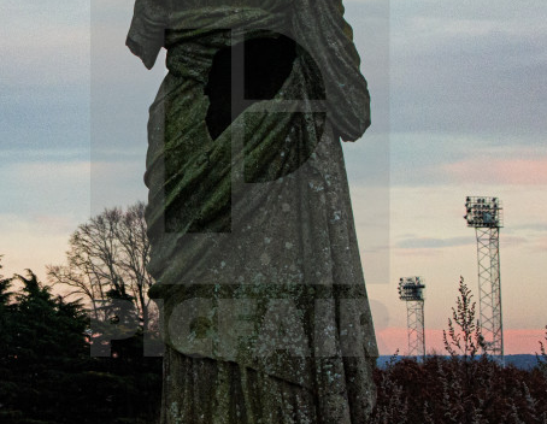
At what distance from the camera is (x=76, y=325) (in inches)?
1606

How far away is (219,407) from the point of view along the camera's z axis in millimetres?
5875

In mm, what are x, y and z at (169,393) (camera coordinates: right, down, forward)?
(-482, 832, 6015)

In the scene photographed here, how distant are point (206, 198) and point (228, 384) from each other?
850mm

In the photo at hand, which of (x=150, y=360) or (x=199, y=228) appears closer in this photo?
(x=199, y=228)

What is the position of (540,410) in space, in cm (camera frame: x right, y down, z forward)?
(266, 197, 1314)

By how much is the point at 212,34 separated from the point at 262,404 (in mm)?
1721

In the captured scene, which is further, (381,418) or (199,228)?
(381,418)

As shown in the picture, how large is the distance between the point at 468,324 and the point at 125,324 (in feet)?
112

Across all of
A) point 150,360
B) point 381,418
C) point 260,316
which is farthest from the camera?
point 150,360

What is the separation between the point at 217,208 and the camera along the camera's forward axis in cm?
594

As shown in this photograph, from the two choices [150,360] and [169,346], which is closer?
[169,346]

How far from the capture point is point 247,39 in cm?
613

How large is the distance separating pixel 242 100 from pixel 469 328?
186 cm

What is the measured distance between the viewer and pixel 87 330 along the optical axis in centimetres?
4105

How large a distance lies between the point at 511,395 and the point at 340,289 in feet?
22.6

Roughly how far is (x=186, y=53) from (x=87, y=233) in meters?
37.2

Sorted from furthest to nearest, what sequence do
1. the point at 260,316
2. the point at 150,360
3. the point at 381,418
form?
the point at 150,360 → the point at 381,418 → the point at 260,316

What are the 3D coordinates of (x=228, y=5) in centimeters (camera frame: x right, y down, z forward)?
(-22, -99, 610)

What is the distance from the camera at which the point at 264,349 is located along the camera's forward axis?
5.86 meters

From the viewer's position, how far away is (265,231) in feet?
19.6

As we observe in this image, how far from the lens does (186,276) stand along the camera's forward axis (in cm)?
591

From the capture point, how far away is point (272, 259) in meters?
5.94
